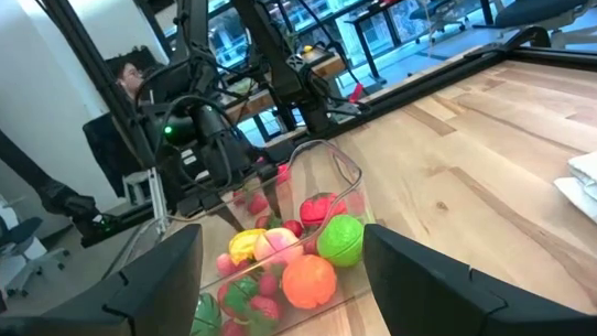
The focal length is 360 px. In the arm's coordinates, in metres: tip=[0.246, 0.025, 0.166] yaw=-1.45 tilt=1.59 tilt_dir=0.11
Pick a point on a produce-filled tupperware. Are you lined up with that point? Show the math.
Produce-filled tupperware: pixel (283, 271)
Where the gripper would land, going straight down: below the picture
Gap right in the picture ≈ -0.044 m
Gap up in the picture ≈ 0.167 m
Picture right, in the arm's axes = (cos(yaw), sin(yaw)) = (cos(-1.45), sin(-1.45)) = (0.121, -0.993)
Picture up, in the arm's axes = (-sin(yaw), cos(yaw)) = (0.993, 0.121)
Move = gap right × picture right + gap up × picture up = -0.044 × (0.121, -0.993) + 0.167 × (0.993, 0.121) = (0.161, 0.064) m
New position = tip + move = (0.246, 0.025) + (0.161, 0.064) = (0.407, 0.089) m
Distance to move = √(0.161² + 0.064²) = 0.173 m
Lined up (within 0.02 m)? 0.173 ≥ 0.02, so no
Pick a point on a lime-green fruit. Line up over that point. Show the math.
Lime-green fruit: pixel (339, 247)
Where the gripper would land, going straight down: below the picture
Gap right in the picture ≈ 0.007 m
Gap up in the picture ≈ 0.168 m
Picture right, in the arm's axes = (cos(yaw), sin(yaw)) = (cos(-1.45), sin(-1.45)) = (0.121, -0.993)
Picture up, in the arm's axes = (-sin(yaw), cos(yaw)) = (0.993, 0.121)
Move = gap right × picture right + gap up × picture up = 0.007 × (0.121, -0.993) + 0.168 × (0.993, 0.121) = (0.168, 0.013) m
New position = tip + move = (0.246, 0.025) + (0.168, 0.013) = (0.414, 0.038) m
Distance to move = √(0.168² + 0.013²) = 0.169 m
Lined up to begin with (within 0.02 m)? 0.169 ≥ 0.02, so no
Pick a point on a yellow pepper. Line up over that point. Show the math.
Yellow pepper: pixel (241, 245)
Where the gripper would land, going straight down: below the picture
Gap right in the picture ≈ -0.085 m
Gap up in the picture ≈ 0.231 m
Picture right, in the arm's axes = (cos(yaw), sin(yaw)) = (cos(-1.45), sin(-1.45)) = (0.121, -0.993)
Picture up, in the arm's axes = (-sin(yaw), cos(yaw)) = (0.993, 0.121)
Move = gap right × picture right + gap up × picture up = -0.085 × (0.121, -0.993) + 0.231 × (0.993, 0.121) = (0.219, 0.112) m
New position = tip + move = (0.246, 0.025) + (0.219, 0.112) = (0.465, 0.137) m
Distance to move = √(0.219² + 0.112²) = 0.246 m
Lined up to begin with (within 0.02 m)? 0.246 ≥ 0.02, so no
